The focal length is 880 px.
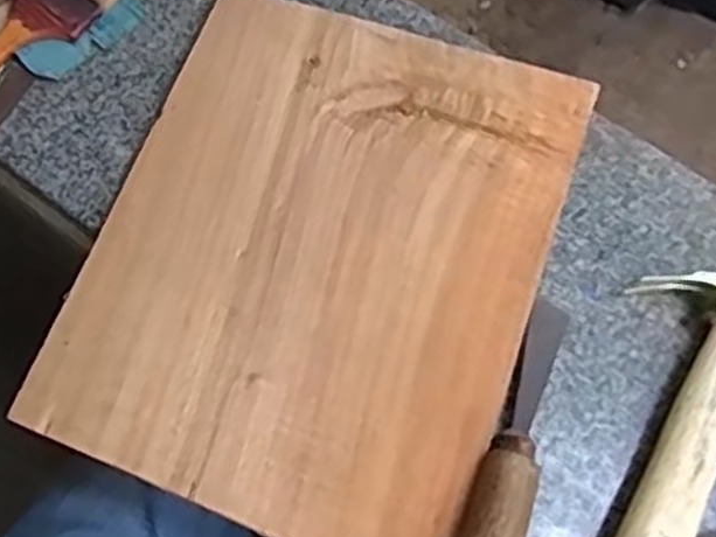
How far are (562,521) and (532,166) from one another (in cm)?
23.4

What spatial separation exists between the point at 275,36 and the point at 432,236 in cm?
18.9

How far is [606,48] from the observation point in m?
1.930

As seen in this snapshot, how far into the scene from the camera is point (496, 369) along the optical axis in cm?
58.9

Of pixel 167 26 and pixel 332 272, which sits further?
pixel 167 26

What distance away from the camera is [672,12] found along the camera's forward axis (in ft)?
6.450

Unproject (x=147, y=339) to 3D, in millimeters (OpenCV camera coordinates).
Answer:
(-137, 46, 561)

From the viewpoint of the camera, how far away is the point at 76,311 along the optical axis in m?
0.560

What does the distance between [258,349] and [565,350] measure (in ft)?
0.655

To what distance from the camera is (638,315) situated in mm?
629

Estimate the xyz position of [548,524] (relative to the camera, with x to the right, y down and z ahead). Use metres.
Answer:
(0.110, 0.155, 0.570)

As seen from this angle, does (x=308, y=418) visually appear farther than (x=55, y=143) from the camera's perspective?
No

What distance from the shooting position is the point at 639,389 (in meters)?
0.611

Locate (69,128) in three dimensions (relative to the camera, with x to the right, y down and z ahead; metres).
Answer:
(-0.212, -0.103, 0.622)

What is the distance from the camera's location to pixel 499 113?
65.6 cm

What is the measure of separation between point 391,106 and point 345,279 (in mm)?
137

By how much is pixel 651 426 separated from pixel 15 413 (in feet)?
1.311

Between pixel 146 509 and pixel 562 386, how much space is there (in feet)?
0.933

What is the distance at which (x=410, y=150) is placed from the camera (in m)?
0.636

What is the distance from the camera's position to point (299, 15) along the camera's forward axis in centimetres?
66.3
